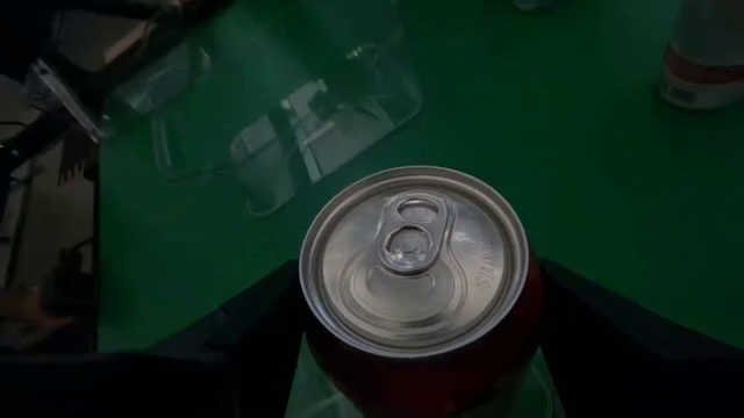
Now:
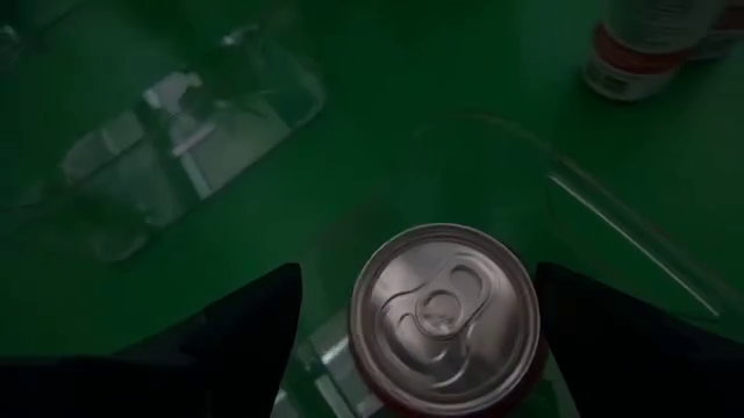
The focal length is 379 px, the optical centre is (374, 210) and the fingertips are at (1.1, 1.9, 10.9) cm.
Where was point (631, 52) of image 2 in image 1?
[697, 67]
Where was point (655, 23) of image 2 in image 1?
[720, 38]
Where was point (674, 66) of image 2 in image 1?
[738, 79]
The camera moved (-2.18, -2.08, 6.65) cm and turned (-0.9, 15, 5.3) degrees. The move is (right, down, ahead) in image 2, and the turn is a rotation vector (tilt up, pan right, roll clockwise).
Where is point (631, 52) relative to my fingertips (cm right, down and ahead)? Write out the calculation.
In image 1: (697, 67)
Lens distortion: small
Without the rotation = (697, 67) rotated by (0.9, -15, -5.3) degrees = (544, 62)
Shift in x = 544 - 631 = -87 px
Pixels from centre = 544 - 374 = 170 px
Depth = (focal length × move right - pixels from centre × move ahead) / shift = (379 × (-2.18) - 170 × 6.65) / (-87) = (-826.22 - 1130.5) / (-87) = -1956.72 / (-87) = 22.5 cm
Right of the camera ≈ 15.5 cm
Down from the camera ≈ -9.5 cm
From the fingertips = (right, down, depth) - fingertips = (15.5, -9.5, 22.5) - (1.1, 1.9, 10.9) = (14.4, -11.4, 11.6) cm
Is that point where the fingertips would close? no
